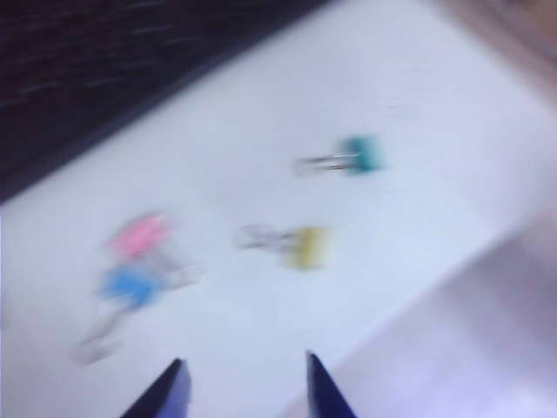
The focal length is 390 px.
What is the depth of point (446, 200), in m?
0.268
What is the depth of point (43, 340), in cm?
21.2
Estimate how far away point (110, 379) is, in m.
0.209
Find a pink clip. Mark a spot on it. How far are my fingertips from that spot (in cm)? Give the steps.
Where the fingertips would meet: pixel (247, 368), depth ≈ 9.5 cm
Pink clip: pixel (137, 239), depth ≈ 23.3 cm
Ahead = object depth - fingertip depth = 23.3 - 9.5 = 13.8 cm
Right of the fingertips ≈ -7.8 cm
Down from the fingertips ≈ -2.1 cm
Straight-line distance = sqrt(ahead^2 + right^2 + down^2) = sqrt(13.8^2 + (-7.8)^2 + (-2.1)^2) = 16.0 cm
